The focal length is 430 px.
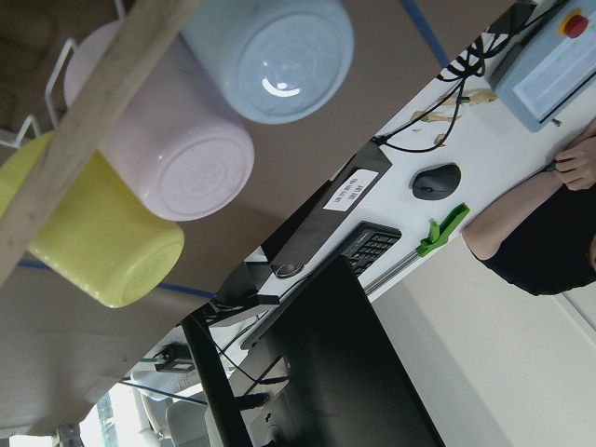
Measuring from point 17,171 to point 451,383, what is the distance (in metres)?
2.341

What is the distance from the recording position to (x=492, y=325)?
2137 mm

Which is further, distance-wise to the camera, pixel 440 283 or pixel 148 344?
pixel 440 283

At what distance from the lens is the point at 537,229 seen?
1.038m

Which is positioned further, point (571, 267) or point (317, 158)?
point (571, 267)

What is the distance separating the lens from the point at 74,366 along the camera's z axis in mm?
587

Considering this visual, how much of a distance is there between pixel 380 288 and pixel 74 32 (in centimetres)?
95.2

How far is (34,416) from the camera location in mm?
644

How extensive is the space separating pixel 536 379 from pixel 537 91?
1.718m

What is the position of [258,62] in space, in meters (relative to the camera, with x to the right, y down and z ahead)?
(-0.016, -0.061, 0.165)

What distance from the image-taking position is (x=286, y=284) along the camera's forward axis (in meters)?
0.879

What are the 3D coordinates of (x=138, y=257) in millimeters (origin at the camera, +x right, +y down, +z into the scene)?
(-81, 18, 218)

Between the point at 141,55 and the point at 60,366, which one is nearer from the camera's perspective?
the point at 141,55

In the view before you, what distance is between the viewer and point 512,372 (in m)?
2.031

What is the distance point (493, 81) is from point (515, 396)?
1.837m

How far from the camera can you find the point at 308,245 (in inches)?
26.80

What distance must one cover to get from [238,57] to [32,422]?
0.728 meters

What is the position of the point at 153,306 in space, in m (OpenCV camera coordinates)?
(-0.189, 0.110, 0.558)

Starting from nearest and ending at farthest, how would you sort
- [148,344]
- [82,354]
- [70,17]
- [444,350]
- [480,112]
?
[70,17], [82,354], [148,344], [480,112], [444,350]

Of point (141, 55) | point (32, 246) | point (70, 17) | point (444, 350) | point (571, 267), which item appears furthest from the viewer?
point (444, 350)

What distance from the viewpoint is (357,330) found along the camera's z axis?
1.815 ft

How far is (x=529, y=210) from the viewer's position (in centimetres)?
100.3

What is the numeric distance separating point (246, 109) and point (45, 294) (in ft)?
1.277
